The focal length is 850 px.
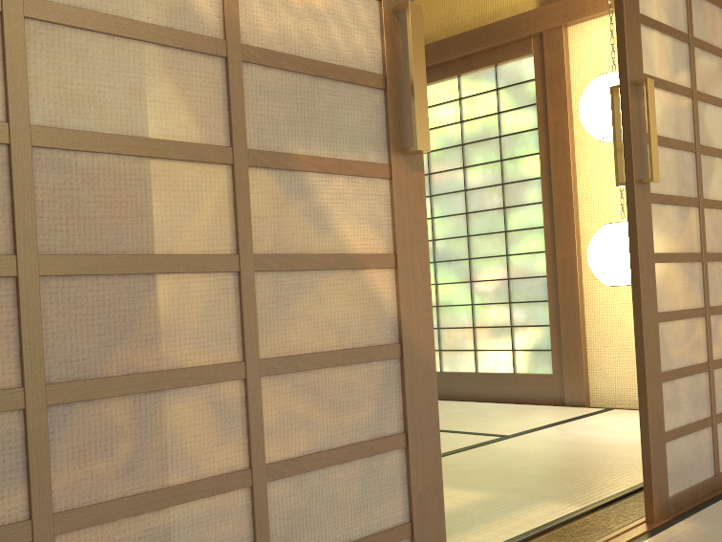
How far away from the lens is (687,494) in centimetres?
257

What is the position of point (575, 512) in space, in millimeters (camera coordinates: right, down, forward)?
(660, 744, 2566)

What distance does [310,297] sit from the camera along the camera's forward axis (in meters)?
1.55

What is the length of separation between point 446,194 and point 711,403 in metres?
3.13

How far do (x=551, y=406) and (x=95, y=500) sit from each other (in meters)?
4.02

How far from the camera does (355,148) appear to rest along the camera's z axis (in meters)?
1.66

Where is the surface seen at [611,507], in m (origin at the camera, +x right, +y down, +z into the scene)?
(0.80, 0.75, 2.64)

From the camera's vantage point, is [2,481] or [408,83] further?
[408,83]

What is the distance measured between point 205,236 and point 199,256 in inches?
1.5

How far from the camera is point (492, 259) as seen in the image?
5.41 meters

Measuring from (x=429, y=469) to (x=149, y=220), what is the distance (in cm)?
79

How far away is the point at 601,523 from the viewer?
2.47 meters

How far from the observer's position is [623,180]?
8.31 ft

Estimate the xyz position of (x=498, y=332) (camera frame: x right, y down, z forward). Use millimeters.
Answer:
(878, 392, 5388)

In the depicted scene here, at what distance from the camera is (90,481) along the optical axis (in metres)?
1.23

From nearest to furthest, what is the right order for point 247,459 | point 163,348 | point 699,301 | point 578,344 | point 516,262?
1. point 163,348
2. point 247,459
3. point 699,301
4. point 578,344
5. point 516,262

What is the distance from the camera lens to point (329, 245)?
1588mm

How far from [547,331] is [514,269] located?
1.48 feet

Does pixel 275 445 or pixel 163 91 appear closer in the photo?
pixel 163 91

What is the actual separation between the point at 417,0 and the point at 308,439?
480cm

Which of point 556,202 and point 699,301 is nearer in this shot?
point 699,301

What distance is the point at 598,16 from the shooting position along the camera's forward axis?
4.82 m

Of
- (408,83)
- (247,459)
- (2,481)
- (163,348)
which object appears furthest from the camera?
(408,83)
